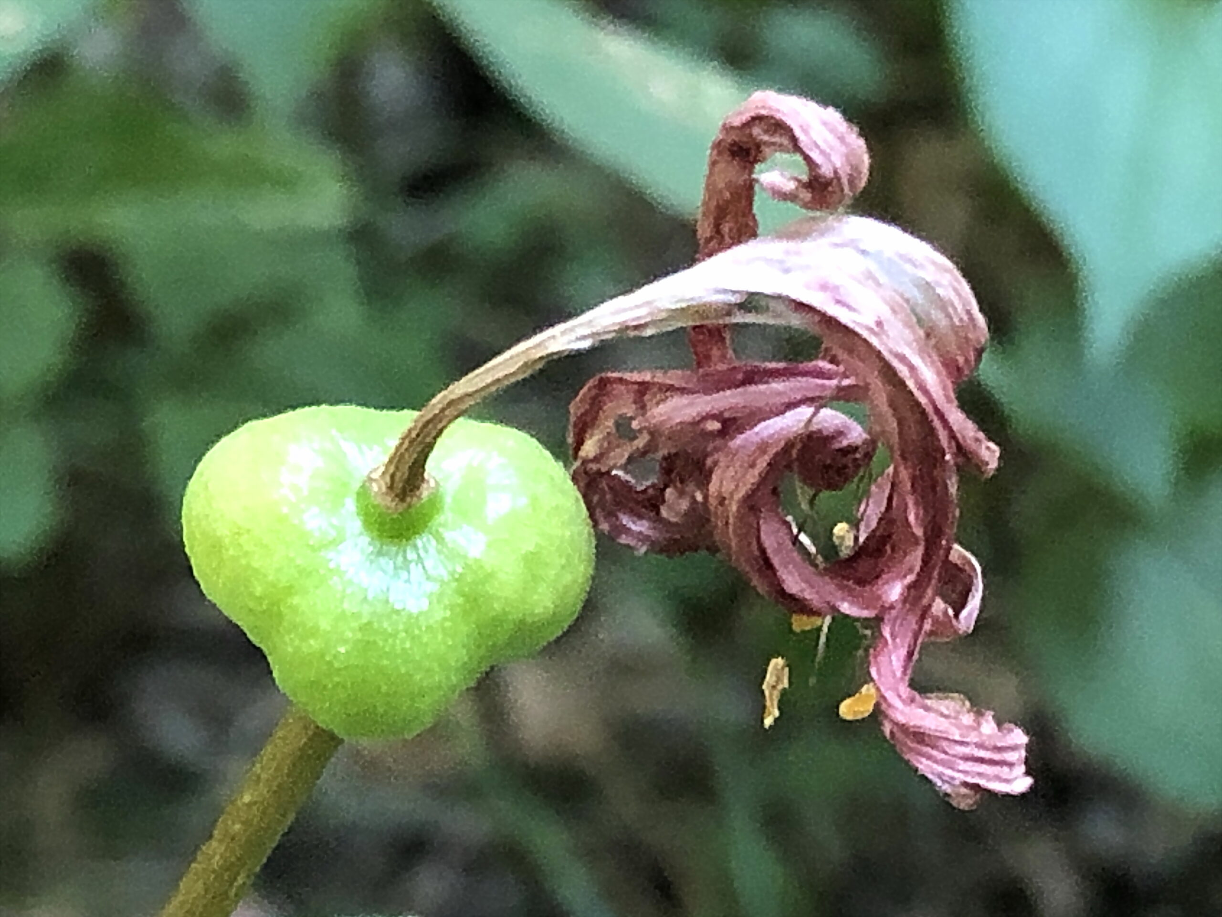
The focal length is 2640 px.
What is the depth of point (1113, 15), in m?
0.120
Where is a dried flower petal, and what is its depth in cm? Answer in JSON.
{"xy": [737, 181], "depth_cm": 8.0}
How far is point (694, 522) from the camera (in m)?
0.085
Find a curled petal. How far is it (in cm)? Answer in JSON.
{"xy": [679, 441], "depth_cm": 8.2}
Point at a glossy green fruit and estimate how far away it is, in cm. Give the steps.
Position in the image: (380, 567)
Endpoints: (186, 538), (585, 582)
Apparent span = sqrt((585 - 186)**2 + (582 - 538)**2) = 401 px
Physical span ~ 1.2 cm
Distance = focal length * physical span / apparent span = 2640 * 1.2 / 401 = 7.9 cm
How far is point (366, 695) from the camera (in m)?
0.077
